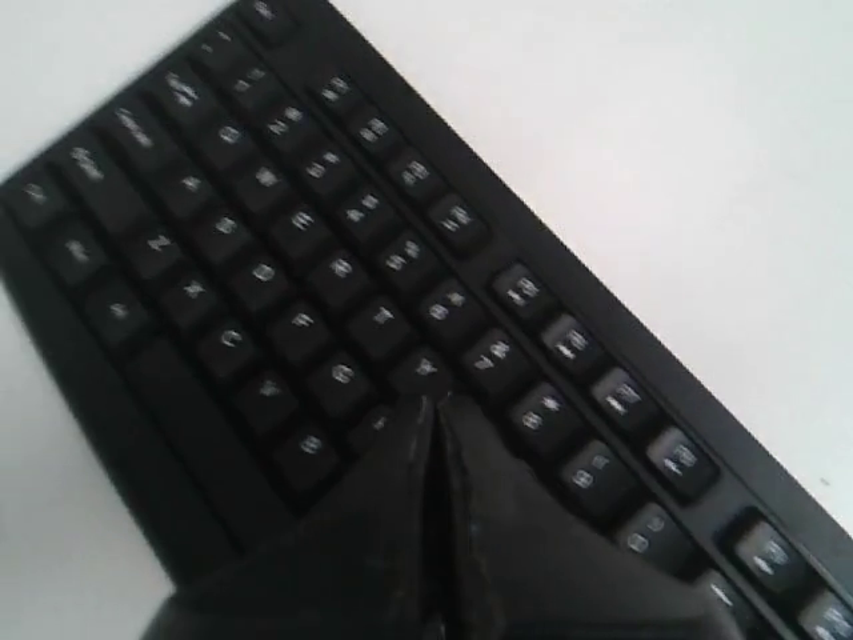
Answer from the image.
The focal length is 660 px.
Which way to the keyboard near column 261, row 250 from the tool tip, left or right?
left
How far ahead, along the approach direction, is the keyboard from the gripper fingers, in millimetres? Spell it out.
ninety millimetres
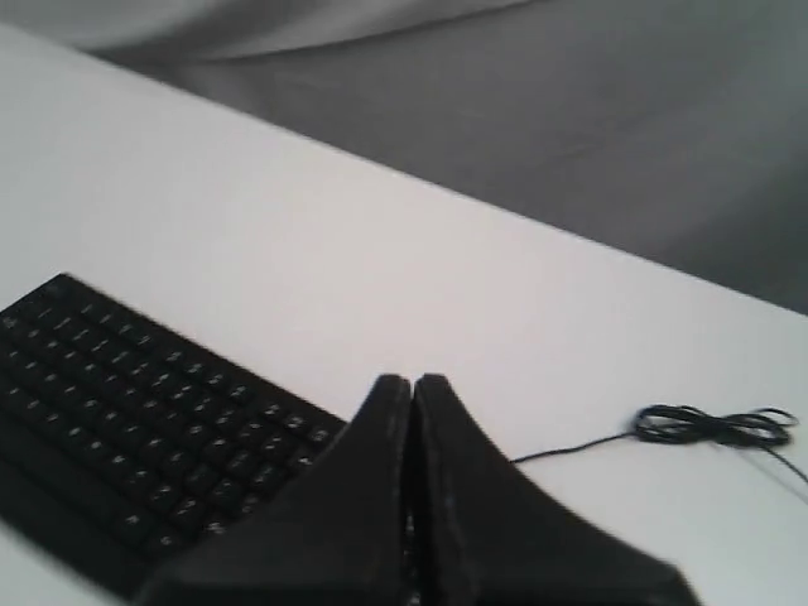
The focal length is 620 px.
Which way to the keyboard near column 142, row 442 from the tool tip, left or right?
left
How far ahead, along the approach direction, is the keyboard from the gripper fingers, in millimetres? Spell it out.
two hundred twenty-five millimetres
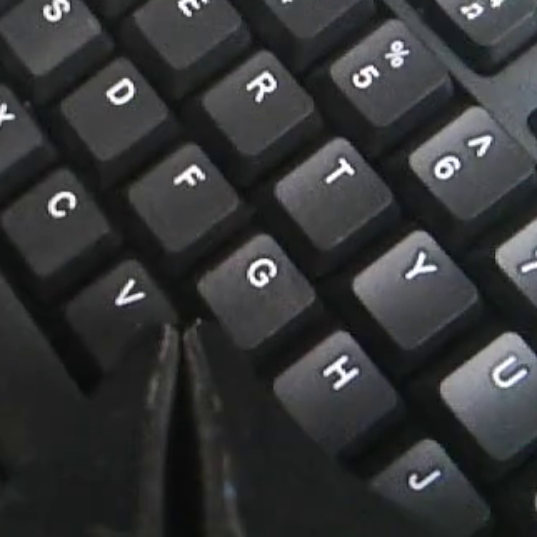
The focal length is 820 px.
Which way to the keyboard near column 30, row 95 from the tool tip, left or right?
left
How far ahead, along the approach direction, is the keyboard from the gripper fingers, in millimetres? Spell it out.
thirty-eight millimetres
